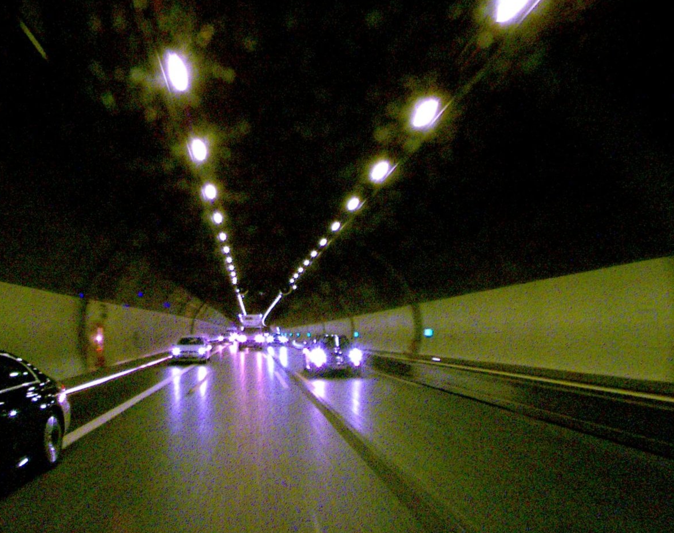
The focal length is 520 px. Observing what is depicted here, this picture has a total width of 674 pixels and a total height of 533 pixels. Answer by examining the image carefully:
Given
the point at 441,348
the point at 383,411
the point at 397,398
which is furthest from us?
the point at 441,348

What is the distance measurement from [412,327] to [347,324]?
22.8m

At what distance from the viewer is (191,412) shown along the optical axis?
10.4m

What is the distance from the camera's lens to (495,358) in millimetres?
22198

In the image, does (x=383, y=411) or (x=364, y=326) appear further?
(x=364, y=326)

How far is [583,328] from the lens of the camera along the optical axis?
56.3 feet

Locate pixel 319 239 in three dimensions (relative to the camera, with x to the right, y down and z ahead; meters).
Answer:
(-1.46, -1.79, 35.62)

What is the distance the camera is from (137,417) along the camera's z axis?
9.89 metres

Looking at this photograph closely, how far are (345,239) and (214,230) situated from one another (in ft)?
28.0

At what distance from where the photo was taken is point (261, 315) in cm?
4795

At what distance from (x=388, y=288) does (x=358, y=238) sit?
5.91 meters

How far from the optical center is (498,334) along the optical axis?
22.5 metres

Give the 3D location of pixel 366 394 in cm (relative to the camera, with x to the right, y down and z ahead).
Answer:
(64, 315, 1278)

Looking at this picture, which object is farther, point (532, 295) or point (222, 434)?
point (532, 295)

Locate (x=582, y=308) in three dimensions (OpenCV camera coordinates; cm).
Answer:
(720, 139, 1719)

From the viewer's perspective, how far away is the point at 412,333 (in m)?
33.7

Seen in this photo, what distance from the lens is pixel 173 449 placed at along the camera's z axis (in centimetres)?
698

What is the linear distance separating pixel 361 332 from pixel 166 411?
38604 millimetres

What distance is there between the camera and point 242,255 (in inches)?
1657

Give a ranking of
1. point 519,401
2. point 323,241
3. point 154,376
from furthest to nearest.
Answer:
1. point 323,241
2. point 154,376
3. point 519,401

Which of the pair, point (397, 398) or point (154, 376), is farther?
point (154, 376)

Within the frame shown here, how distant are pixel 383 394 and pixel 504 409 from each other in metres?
3.62

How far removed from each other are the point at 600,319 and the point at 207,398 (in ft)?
37.6
